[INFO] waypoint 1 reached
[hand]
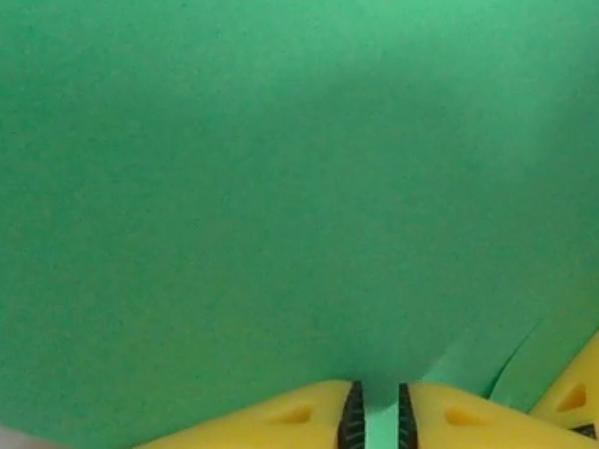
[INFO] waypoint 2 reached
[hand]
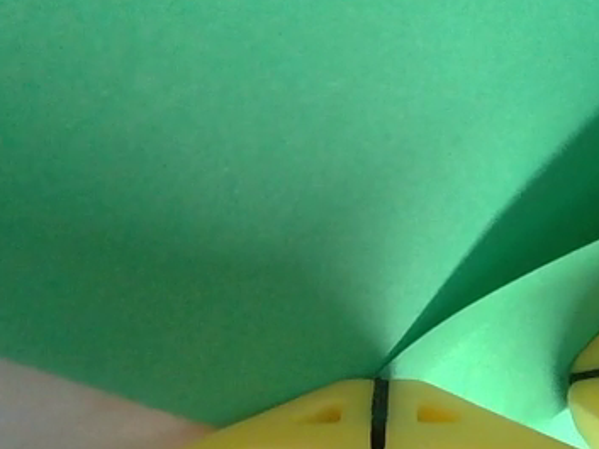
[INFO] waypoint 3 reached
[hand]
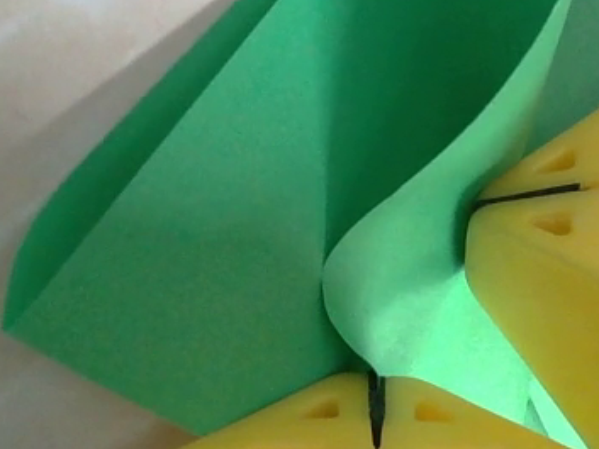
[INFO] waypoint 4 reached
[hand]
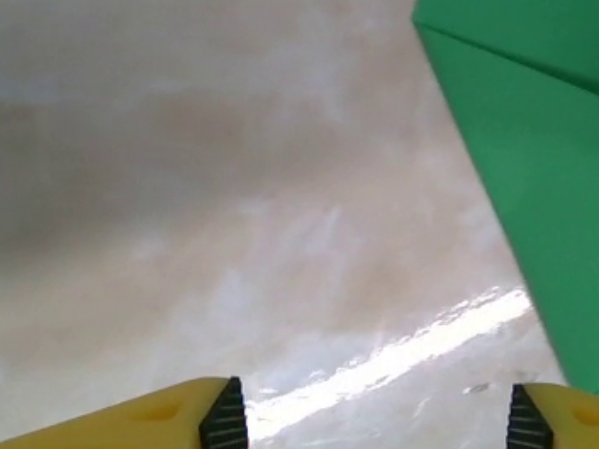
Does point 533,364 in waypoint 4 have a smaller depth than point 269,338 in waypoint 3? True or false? false
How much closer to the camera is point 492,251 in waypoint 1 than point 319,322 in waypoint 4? 8.6 centimetres
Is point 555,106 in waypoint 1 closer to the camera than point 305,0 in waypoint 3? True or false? false
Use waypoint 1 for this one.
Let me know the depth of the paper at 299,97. 7.1 centimetres
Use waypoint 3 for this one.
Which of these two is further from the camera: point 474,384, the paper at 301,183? point 474,384
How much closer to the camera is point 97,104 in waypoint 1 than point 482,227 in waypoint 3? 2.9 centimetres
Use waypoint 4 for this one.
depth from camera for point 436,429 19.7 centimetres
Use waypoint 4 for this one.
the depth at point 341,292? 18.4 centimetres
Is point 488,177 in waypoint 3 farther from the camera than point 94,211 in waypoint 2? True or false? true
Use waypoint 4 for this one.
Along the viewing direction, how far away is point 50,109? 16.0 centimetres
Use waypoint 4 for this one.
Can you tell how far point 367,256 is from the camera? 18.4 centimetres
